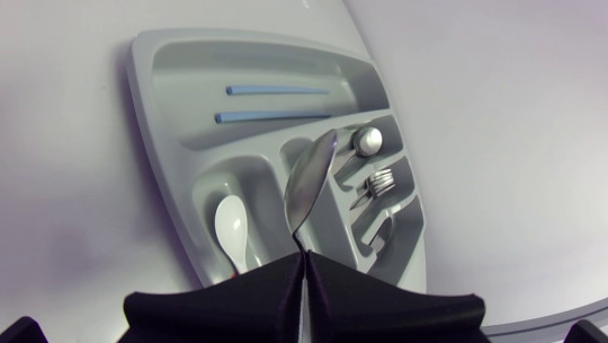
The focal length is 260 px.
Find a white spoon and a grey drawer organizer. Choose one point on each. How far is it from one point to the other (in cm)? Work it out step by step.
White spoon: pixel (232, 230), depth ~ 17.1 cm
Grey drawer organizer: pixel (250, 62), depth ~ 19.6 cm
Difference in the image plane ~ 13.7 cm
Depth difference = 19.6 - 17.1 = 2.5 cm
Distance = sqrt(difference in the image plane**2 + depth difference**2) = sqrt(13.7**2 + 2.5**2) = 13.9 cm
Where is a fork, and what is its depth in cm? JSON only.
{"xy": [377, 184], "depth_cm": 36.5}
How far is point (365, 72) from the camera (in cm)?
36.2
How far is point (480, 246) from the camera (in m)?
0.599
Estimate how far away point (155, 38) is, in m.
0.109
